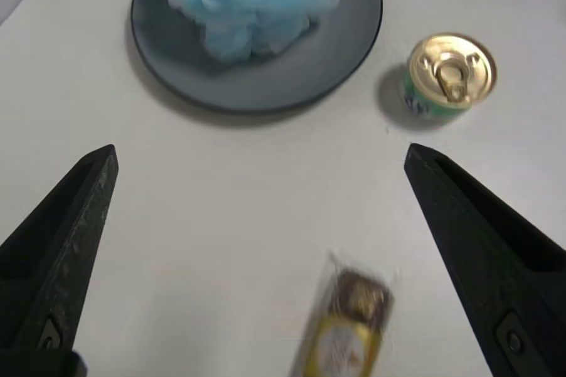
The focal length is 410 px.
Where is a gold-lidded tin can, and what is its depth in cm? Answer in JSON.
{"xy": [449, 76], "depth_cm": 31.4}
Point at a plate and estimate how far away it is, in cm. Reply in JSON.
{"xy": [271, 84], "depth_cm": 35.5}
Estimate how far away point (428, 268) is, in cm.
30.0
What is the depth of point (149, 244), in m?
0.327
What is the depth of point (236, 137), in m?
0.351
